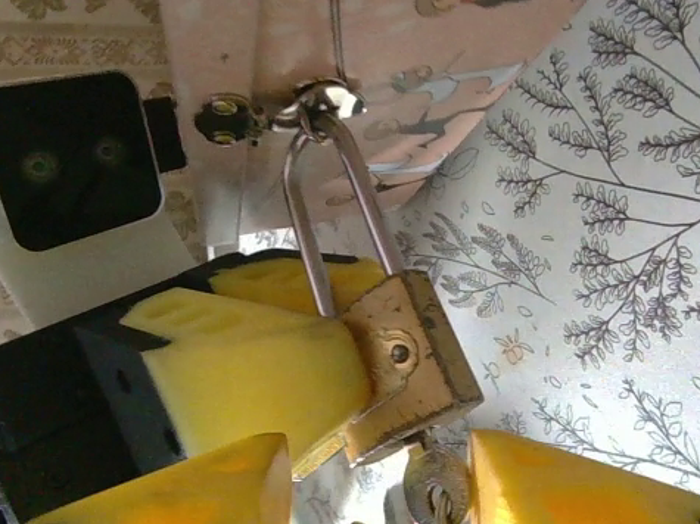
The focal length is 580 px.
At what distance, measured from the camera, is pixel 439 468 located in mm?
95

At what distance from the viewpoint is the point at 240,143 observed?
135mm

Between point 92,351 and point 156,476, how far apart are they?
0.059 metres

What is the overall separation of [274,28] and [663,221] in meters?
0.100

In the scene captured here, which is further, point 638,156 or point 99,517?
point 638,156

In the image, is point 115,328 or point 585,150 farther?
point 585,150

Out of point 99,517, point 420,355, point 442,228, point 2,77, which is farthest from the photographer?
point 2,77

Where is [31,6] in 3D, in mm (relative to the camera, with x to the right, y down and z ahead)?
(-377, -303, 676)

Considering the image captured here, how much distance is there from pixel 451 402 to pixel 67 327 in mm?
101

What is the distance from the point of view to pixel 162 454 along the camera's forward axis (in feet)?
0.383

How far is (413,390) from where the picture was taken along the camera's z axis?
0.095 m

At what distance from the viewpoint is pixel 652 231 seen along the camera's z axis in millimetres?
138

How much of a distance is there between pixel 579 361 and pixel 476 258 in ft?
0.178

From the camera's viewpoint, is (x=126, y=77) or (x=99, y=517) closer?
(x=99, y=517)

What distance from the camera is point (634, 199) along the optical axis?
0.141m

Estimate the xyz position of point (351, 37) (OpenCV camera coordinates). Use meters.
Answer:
(0.000, -0.043, 0.109)

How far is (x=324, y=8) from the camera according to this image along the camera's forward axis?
99 millimetres

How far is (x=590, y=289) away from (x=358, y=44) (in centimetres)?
9.5

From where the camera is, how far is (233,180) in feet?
0.498

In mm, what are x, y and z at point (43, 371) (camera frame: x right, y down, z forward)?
(-73, 26, 140)

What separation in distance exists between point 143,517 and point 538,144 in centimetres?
14.3

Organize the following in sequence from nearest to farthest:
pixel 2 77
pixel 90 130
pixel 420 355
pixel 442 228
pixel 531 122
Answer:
pixel 420 355, pixel 90 130, pixel 531 122, pixel 442 228, pixel 2 77

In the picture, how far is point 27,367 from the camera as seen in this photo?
138 mm
